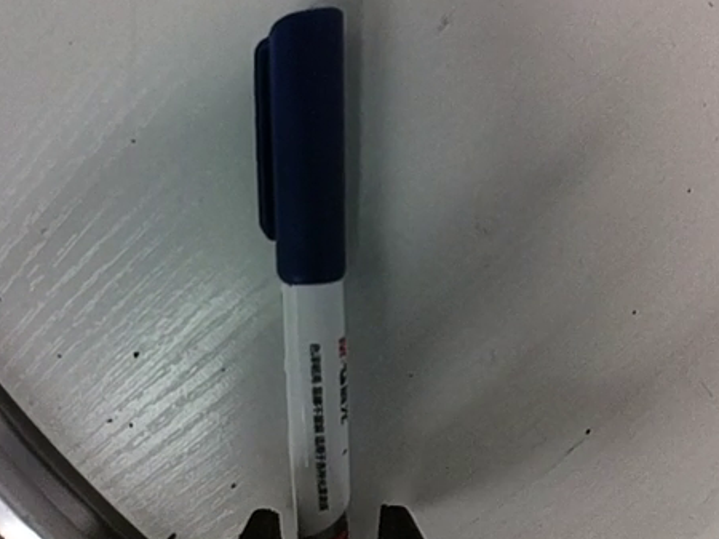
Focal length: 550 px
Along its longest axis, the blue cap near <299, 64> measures four centimetres.
